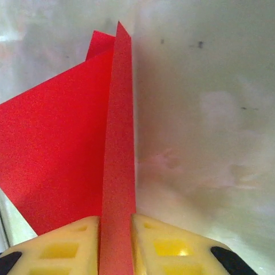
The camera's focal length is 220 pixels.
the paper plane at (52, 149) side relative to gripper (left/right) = left
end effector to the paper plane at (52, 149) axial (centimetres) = 2
